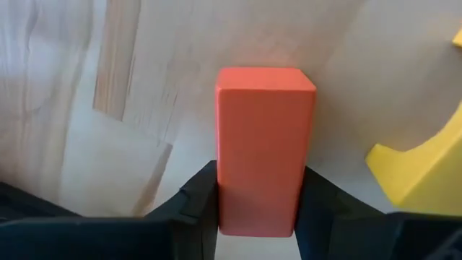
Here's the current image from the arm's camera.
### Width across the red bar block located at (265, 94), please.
2.9 centimeters.

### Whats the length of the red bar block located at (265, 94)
6.5 centimeters.

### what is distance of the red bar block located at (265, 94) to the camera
6.9 centimeters.

